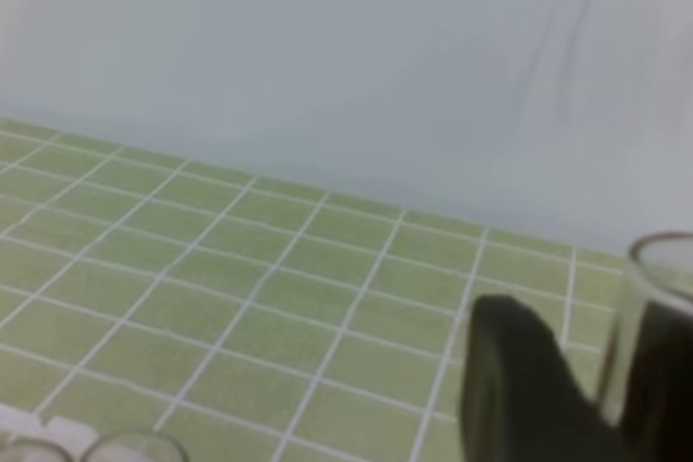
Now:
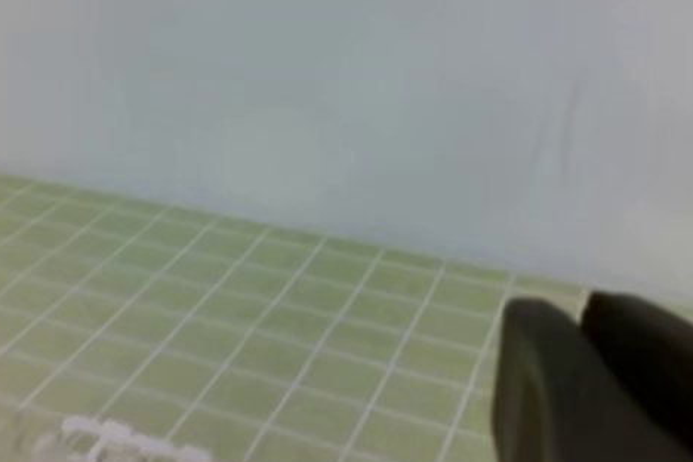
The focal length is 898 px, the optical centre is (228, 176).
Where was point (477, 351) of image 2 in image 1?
[448, 313]
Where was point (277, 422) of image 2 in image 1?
[191, 395]
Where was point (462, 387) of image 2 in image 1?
[433, 356]
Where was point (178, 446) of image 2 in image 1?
[44, 422]
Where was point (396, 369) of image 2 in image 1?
[348, 332]
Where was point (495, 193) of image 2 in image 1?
[472, 125]
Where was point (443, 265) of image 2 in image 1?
[401, 214]
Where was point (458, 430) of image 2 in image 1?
[431, 412]
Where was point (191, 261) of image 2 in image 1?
[89, 193]
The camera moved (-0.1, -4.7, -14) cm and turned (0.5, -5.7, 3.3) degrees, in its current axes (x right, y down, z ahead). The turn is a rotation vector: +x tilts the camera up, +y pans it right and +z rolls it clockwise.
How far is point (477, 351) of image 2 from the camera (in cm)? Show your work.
Same point in image 1: (448, 313)
Lens distortion: small
Corrected for the turn = (448, 313) rotated by (-0.5, 5.7, -3.3) degrees = (554, 309)
Shift in x = 554 - 477 = 77 px
Pixels from centre = 554 - 228 = 326 px
Depth = (focal length · move right - pixels from centre · move ahead) / shift = (898 · (-0.1) - 326 · (-14)) / 77 = (-89.8 - (-4564)) / 77 = 4474.2 / 77 = 58.1 cm
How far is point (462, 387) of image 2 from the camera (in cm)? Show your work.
Same point in image 1: (433, 356)
Lens distortion: small
Corrected for the turn = (433, 356) rotated by (-0.5, 5.7, -3.3) degrees = (541, 354)
Shift in x = 541 - 462 = 79 px
Pixels from centre = 541 - 228 = 313 px
Depth = (focal length · move right - pixels from centre · move ahead) / shift = (898 · (-0.1) - 313 · (-14)) / 79 = (-89.8 - (-4382)) / 79 = 4292.2 / 79 = 54.3 cm
